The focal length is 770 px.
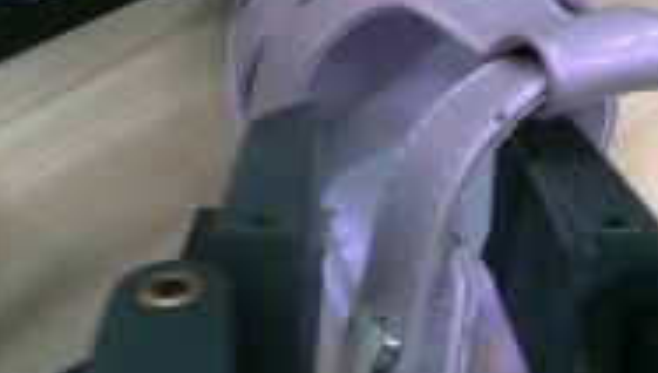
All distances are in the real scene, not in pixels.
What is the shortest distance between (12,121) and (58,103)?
0.010 metres

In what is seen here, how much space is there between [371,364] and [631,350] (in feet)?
0.088

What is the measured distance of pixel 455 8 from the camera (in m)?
0.109

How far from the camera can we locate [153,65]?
0.174 m

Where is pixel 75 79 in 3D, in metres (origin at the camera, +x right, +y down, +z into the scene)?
(-0.057, -0.024, 0.171)

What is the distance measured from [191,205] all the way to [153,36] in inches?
1.89

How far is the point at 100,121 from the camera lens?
16.5 centimetres

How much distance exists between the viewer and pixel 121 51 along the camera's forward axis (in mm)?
176

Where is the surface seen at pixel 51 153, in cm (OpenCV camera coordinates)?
(-5.8, -0.7, 16.0)

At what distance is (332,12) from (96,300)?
0.069 metres

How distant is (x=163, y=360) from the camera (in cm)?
6.4

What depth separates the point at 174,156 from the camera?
0.161 meters

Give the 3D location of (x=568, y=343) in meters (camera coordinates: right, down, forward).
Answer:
(0.024, 0.016, 0.079)

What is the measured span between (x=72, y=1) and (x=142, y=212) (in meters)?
0.056

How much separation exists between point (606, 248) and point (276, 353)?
0.035 m

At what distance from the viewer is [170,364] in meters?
0.063

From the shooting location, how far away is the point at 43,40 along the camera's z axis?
6.91 inches

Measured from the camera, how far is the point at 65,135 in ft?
0.534
